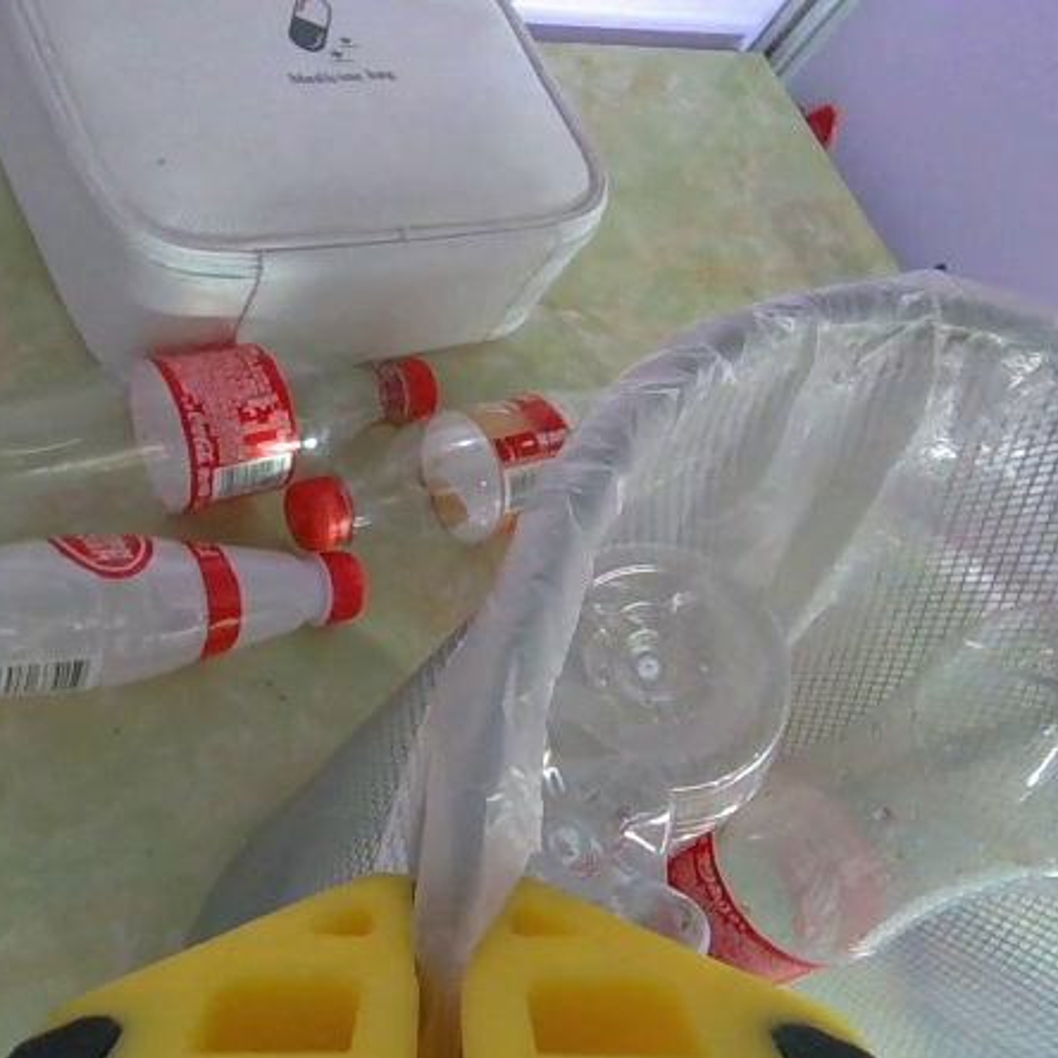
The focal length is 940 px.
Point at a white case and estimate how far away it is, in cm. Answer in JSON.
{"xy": [351, 179], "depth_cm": 39.0}
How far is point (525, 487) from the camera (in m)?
0.41
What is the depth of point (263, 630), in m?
0.36
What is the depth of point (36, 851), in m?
0.33
